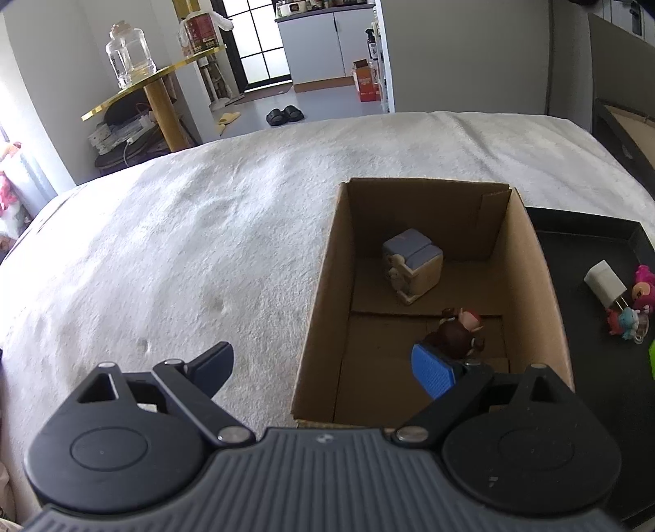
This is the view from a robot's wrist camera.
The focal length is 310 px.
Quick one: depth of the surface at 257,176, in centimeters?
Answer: 50.4cm
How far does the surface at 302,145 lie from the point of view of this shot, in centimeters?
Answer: 55.3cm
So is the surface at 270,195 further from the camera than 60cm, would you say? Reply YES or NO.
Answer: NO
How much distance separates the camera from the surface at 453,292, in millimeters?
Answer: 250mm
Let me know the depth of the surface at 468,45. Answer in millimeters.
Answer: 1005mm
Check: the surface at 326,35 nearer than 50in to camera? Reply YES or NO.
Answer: NO
